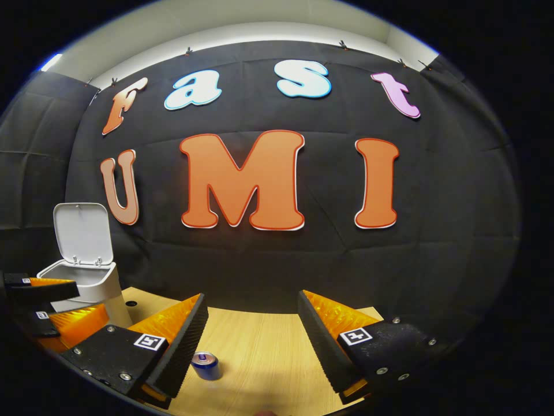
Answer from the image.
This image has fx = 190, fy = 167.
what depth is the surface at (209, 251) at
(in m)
Roughly 0.50 metres.
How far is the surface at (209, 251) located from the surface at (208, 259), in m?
About 0.03 metres.
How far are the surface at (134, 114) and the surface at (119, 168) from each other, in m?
It comes to 0.26 metres.
